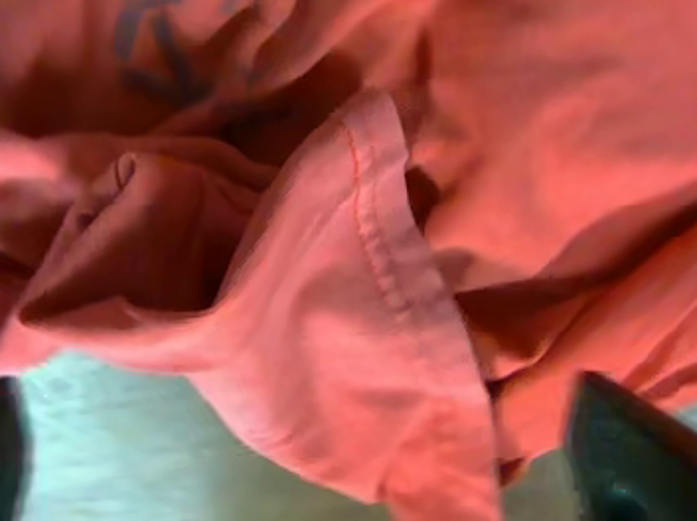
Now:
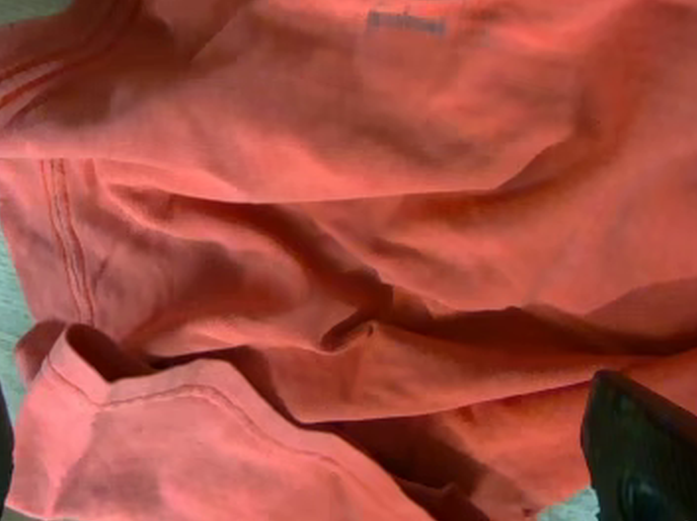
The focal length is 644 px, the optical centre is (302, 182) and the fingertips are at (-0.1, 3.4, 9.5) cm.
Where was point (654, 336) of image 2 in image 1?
[600, 268]
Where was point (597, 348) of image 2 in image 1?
[564, 295]
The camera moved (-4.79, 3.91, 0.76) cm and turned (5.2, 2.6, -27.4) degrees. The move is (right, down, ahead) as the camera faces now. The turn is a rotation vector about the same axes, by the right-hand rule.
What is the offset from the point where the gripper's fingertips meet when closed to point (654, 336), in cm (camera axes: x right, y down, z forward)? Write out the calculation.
In image 1: (600, 268)
Lens distortion: small
With the camera's turn undone = (600, 268) rotated by (-5.2, -2.6, 27.4) degrees = (487, 447)
Disparity in x = 487 - 654 = -167 px
Pixels from centre = 487 - 302 = 185 px
Depth = (focal length * move right - pixels from centre * move ahead) / disparity = (644 * (-4.79) - 185 * 0.76) / (-167) = (-3084.76 - 140.6) / (-167) = -3225.36 / (-167) = 19.3 cm
Right of the camera ≈ 10.7 cm
Down from the camera ≈ 4.7 cm
Offset = (right, down, depth) - fingertips = (10.7, 4.7, 19.3) - (-0.1, 3.4, 9.5) = (10.8, 1.3, 9.8) cm
Would the fingertips close on that exact spot? no
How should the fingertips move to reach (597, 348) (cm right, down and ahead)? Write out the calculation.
In image 1: (564, 295)
Lens distortion: small
With the camera's turn undone = (564, 295) rotated by (-5.2, -2.6, 27.4) degrees = (443, 456)
Disparity in x = 443 - 597 = -154 px
Pixels from centre = 443 - 302 = 141 px
Depth = (focal length * move right - pixels from centre * move ahead) / disparity = (644 * (-4.79) - 141 * 0.76) / (-154) = (-3084.76 - 107.16) / (-154) = -3191.92 / (-154) = 20.7 cm
Right of the camera = (x - centre x) * depth / focal length = (597 - 302) * 20.7 / 644 = 9.5 cm
Down from the camera = (y - centre y) * depth / focal length = (348 - 182) * 20.7 / 644 = 5.3 cm
Offset = (right, down, depth) - fingertips = (9.5, 5.3, 20.7) - (-0.1, 3.4, 9.5) = (9.6, 1.9, 11.2) cm
Would the fingertips close on that exact spot? no
